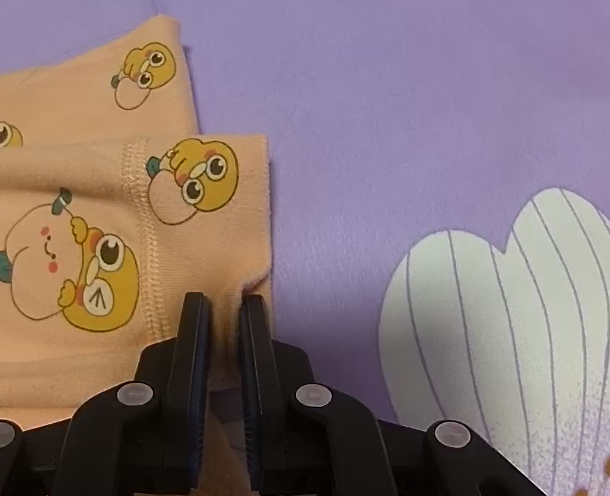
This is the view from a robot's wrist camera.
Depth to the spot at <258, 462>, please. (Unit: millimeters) 71
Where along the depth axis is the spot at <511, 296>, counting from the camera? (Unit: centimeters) 11.9
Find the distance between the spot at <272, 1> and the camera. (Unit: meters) 0.183
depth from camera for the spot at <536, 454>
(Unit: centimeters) 9.9
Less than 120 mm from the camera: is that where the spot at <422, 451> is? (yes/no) Yes.
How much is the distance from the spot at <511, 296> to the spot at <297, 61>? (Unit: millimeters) 114
